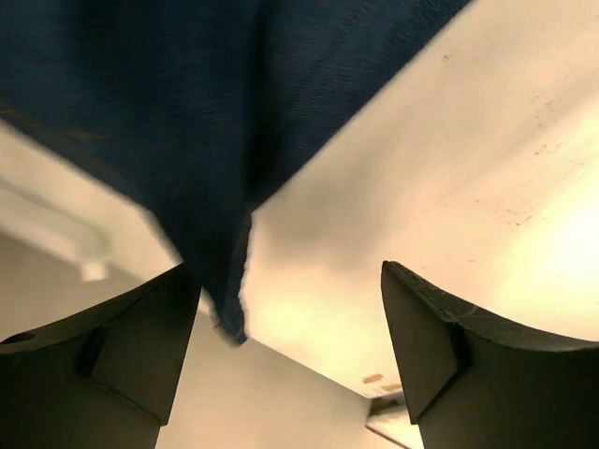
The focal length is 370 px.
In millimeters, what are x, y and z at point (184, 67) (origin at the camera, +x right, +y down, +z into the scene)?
(-43, -59, 132)

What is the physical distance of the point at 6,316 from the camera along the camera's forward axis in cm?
30.0

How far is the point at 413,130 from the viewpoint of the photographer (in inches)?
5.14

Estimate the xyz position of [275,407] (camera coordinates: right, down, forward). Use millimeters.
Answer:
(-26, 174, 357)

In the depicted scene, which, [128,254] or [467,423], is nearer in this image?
[467,423]

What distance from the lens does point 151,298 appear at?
0.339 ft

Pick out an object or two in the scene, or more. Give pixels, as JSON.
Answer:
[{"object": "hem", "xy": [229, 282]}]

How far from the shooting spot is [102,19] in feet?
0.43

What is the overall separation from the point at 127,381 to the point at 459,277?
5.95 inches

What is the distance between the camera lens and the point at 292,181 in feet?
0.55

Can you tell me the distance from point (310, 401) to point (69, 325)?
335mm

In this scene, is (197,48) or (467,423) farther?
(197,48)

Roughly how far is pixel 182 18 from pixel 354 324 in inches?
7.88

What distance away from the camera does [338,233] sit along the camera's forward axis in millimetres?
185

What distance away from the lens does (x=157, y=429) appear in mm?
108

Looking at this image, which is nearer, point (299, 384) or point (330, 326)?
point (330, 326)

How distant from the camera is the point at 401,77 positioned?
4.66 inches

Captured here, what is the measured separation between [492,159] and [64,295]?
1.155 feet
